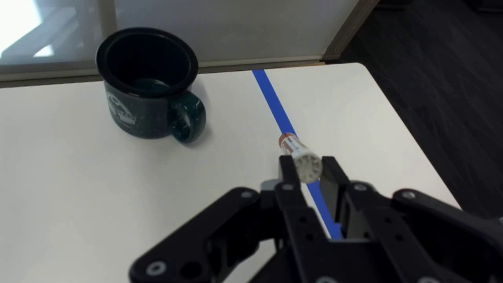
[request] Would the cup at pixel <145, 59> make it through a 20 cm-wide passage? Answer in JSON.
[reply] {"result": true}
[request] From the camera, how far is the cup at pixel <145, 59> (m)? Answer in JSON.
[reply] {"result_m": 0.346}
